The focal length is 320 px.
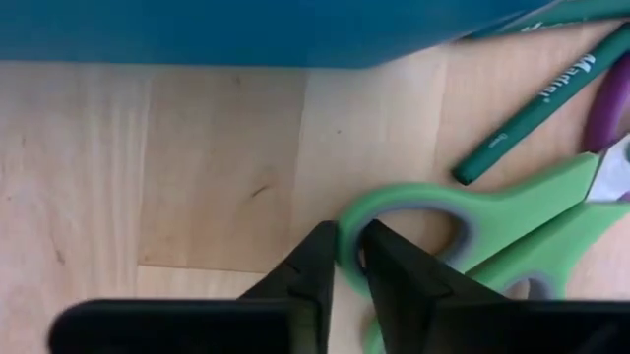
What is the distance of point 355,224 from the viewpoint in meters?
0.093

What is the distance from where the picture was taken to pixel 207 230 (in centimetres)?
8.9

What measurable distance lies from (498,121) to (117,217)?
0.370ft

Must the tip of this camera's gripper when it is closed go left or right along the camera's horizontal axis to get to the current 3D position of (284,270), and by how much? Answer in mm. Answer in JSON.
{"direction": "left", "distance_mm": 18}

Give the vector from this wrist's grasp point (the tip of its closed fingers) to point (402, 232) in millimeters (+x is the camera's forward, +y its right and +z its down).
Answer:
(-9, 16, -2)

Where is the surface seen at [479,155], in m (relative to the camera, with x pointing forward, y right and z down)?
(0.094, 0.048, -0.007)

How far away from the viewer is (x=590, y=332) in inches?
1.40

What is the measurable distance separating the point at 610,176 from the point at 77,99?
0.510 feet

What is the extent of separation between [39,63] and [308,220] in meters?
0.079

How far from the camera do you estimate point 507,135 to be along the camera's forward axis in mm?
94

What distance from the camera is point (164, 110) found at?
8.3cm

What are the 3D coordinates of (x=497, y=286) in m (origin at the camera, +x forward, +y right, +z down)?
(0.100, 0.057, 0.034)

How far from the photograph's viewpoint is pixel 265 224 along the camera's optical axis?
0.298 feet

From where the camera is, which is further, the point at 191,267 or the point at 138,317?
the point at 191,267

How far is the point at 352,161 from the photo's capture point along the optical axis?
0.297 feet

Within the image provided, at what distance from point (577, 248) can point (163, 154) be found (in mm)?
129

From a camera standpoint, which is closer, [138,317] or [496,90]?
[138,317]

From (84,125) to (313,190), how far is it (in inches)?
2.44

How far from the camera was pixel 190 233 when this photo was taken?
89 millimetres

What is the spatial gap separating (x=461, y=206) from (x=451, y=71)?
0.129 feet

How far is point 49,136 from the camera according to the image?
8.1cm

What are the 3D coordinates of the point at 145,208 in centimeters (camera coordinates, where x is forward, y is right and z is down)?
(8.7, -4.7, 0.8)

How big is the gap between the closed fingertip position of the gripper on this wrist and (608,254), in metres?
0.090

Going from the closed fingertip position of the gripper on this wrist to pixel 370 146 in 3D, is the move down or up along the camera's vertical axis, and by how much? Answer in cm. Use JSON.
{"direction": "up", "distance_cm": 2.8}
